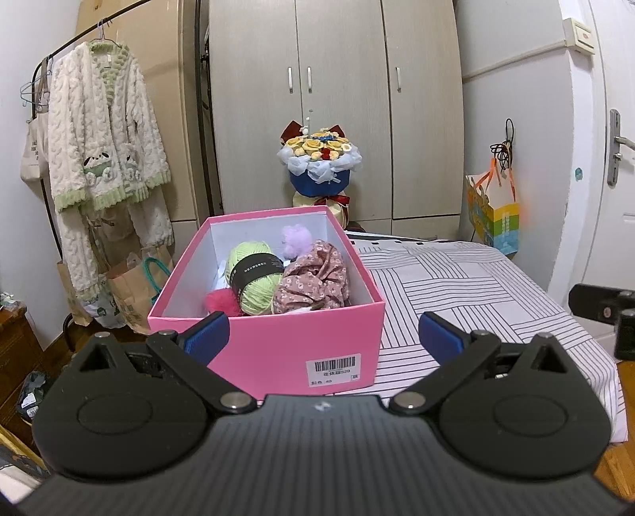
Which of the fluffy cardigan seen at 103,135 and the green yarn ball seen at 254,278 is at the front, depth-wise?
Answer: the green yarn ball
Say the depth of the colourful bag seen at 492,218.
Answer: 799 mm
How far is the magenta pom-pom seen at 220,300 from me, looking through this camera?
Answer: 374 mm
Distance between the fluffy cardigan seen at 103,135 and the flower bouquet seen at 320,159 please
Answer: 770 mm
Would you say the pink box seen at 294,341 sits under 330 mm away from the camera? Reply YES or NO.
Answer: YES
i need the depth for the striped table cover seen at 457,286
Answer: 447 mm
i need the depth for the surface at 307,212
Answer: 487 mm
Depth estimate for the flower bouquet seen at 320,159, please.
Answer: 873 mm
